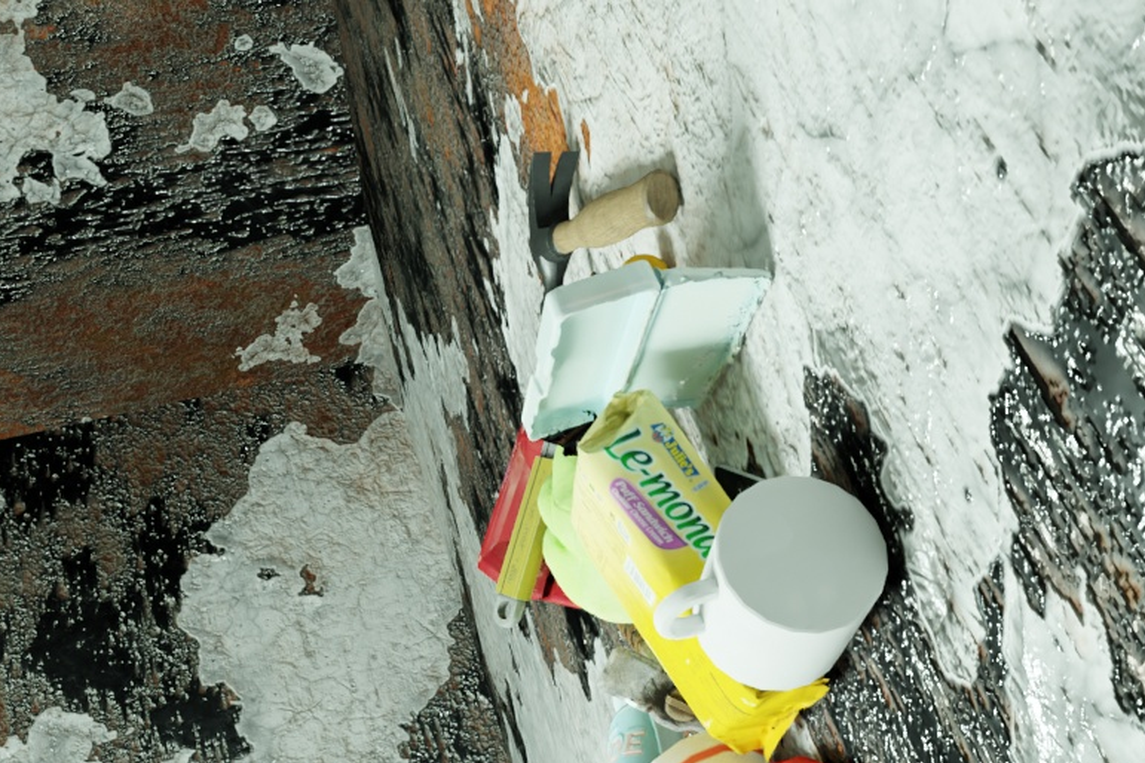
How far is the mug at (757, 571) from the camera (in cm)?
74.7
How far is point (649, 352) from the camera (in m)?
0.838
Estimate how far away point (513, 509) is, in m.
1.243
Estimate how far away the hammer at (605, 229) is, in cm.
104.8
